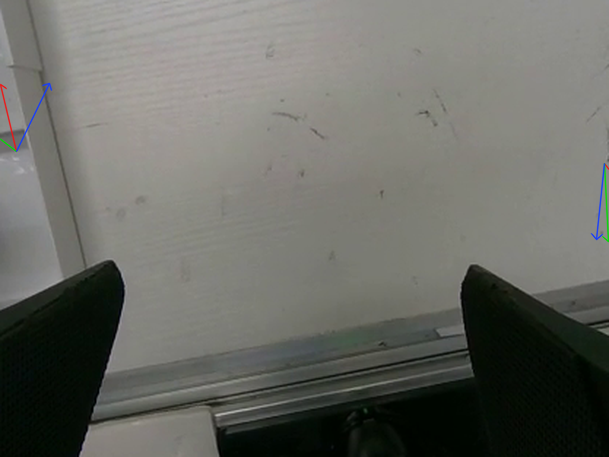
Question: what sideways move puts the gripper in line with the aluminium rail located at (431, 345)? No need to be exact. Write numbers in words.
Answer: Right eight centimetres.

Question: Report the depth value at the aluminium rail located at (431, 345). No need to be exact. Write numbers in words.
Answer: Thirty-eight centimetres.

